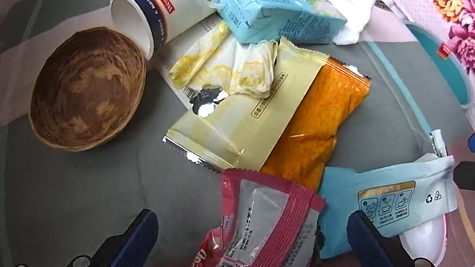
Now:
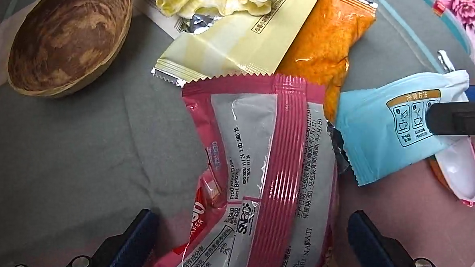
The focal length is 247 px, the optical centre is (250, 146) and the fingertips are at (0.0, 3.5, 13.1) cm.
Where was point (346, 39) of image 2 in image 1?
[337, 118]
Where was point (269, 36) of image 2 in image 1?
[266, 121]
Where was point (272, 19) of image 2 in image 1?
[270, 102]
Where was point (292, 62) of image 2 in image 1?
[285, 141]
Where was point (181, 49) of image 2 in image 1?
[189, 126]
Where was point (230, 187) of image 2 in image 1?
[229, 247]
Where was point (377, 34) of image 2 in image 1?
[371, 99]
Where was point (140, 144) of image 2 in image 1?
[151, 202]
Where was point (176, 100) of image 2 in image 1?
[184, 168]
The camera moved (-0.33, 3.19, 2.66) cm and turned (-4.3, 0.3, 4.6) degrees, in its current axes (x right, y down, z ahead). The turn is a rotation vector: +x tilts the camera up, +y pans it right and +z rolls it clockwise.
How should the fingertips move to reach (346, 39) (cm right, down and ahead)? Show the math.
In image 1: (337, 118)
Lens distortion: too large to triangulate
Estimated depth ≈ 14.2 cm
Right of the camera ≈ 6.3 cm
Down from the camera ≈ -7.0 cm
Offset = (right, down, depth) − fingertips = (6.3, -7.0, 14.2) − (0.0, 3.5, 13.1) = (6.3, -10.5, 1.1) cm
If I closed now, would that point be between the fingertips? no
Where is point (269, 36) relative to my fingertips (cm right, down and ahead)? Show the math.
In image 1: (266, 121)
Lens distortion: too large to triangulate
Estimated depth ≈ 12.3 cm
Right of the camera ≈ 1.0 cm
Down from the camera ≈ -5.9 cm
Offset = (right, down, depth) − fingertips = (1.0, -5.9, 12.3) − (0.0, 3.5, 13.1) = (1.0, -9.4, -0.8) cm
If I closed now, would that point be between the fingertips? no
